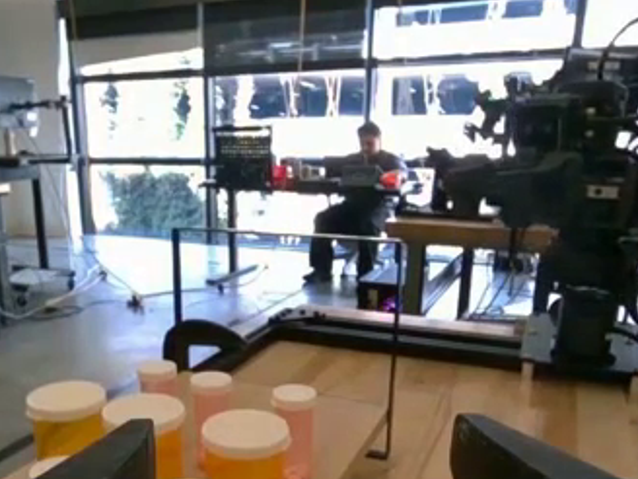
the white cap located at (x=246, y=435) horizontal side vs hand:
left
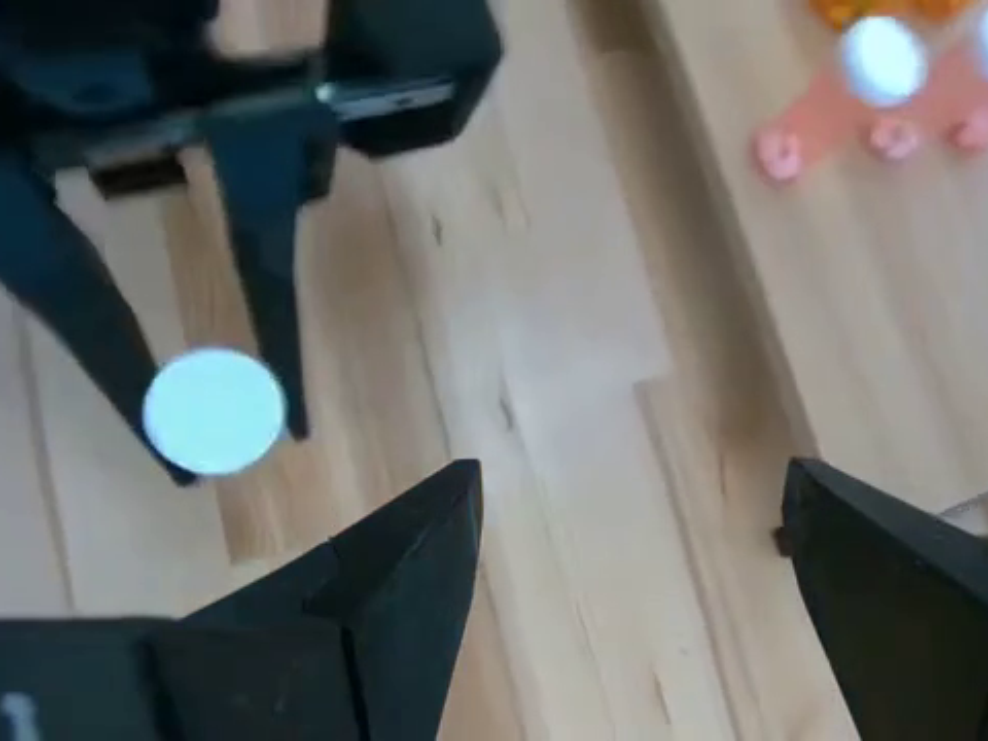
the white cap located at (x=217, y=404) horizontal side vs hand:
left
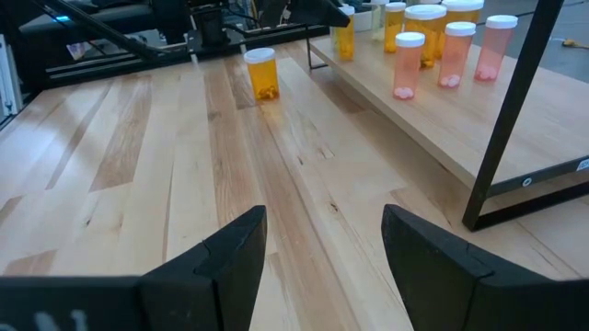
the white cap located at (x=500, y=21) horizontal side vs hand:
right
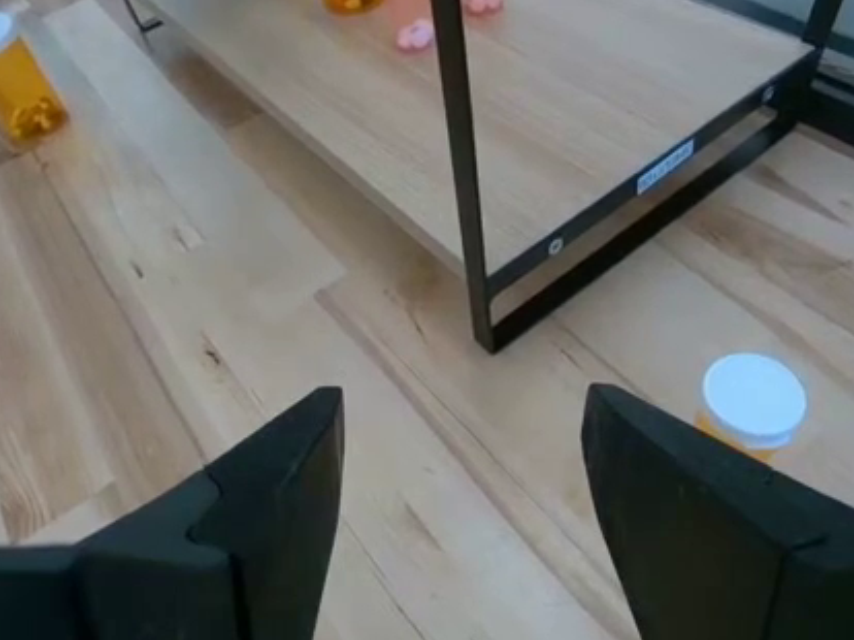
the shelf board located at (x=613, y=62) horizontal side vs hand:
right
